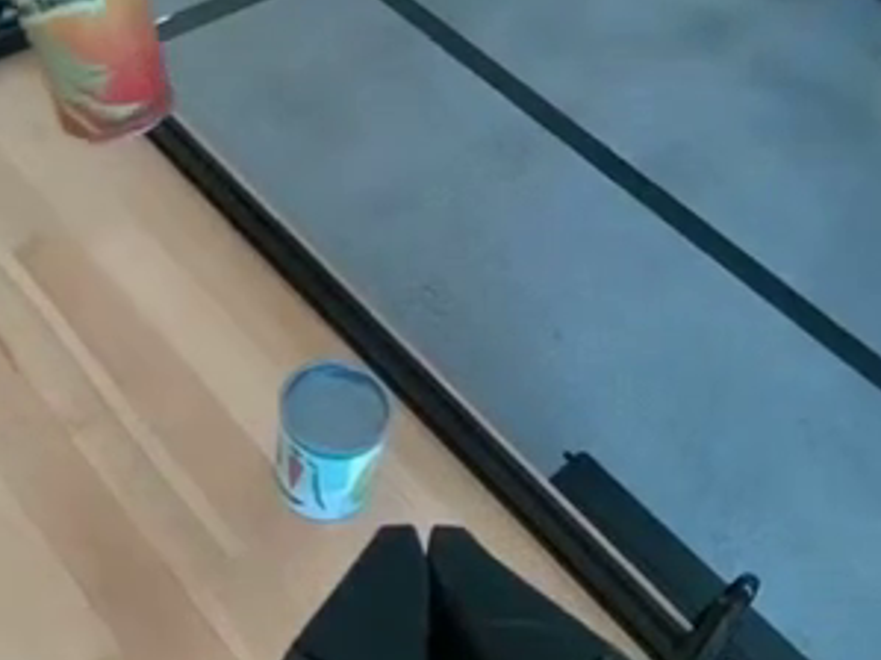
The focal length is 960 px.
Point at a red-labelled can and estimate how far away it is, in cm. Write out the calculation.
Location: (83, 16)
Edges: (30, 34), (149, 0)
Size in the image = sqrt((149 - 30)^2 + (34 - 0)^2) = 124 px
Actual size ≈ 6.2 cm
Depth = focal length * actual size / size in the image = 960 * 6.2 / 124 = 48.0 cm
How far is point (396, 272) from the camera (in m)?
1.863
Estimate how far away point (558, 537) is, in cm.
59.5
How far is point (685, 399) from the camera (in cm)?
177.0
